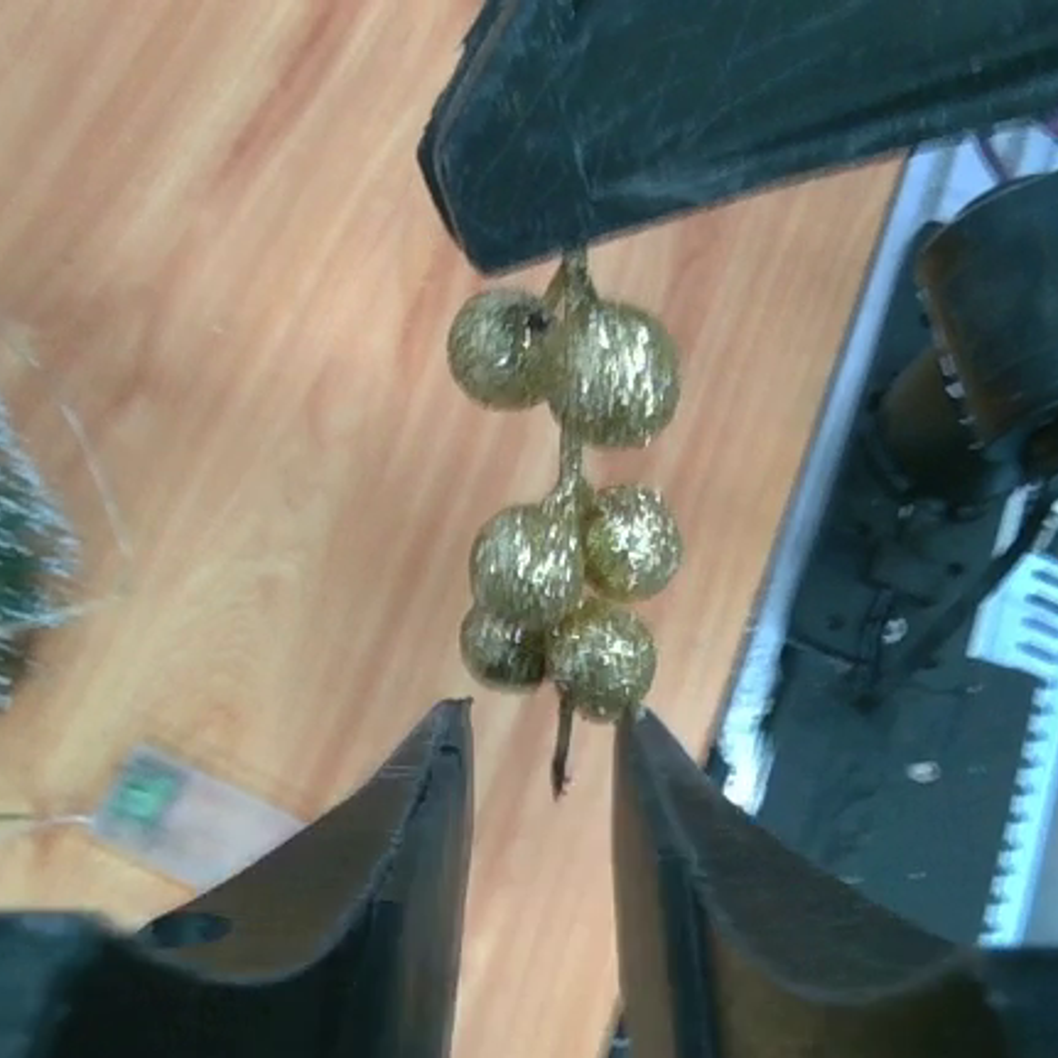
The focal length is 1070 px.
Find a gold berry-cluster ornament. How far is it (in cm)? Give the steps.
Location: (578, 553)
Opposite edges: (484, 526), (671, 518)
Size in pixels = sqrt((671 - 484)**2 + (526 - 518)**2) = 187 px
Real size ~ 2.1 cm
Depth = focal length * real size / size in pixels = 1070 * 2.1 / 187 = 12.0 cm
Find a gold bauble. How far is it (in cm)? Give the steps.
Location: (597, 656)
Opposite edges: (562, 696), (647, 626)
Size in pixels = sqrt((647 - 562)**2 + (696 - 626)**2) = 110 px
Real size ~ 1.3 cm
Depth = focal length * real size / size in pixels = 1070 * 1.3 / 110 = 12.6 cm
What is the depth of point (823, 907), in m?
0.081
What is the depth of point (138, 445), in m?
0.389
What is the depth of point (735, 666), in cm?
40.3
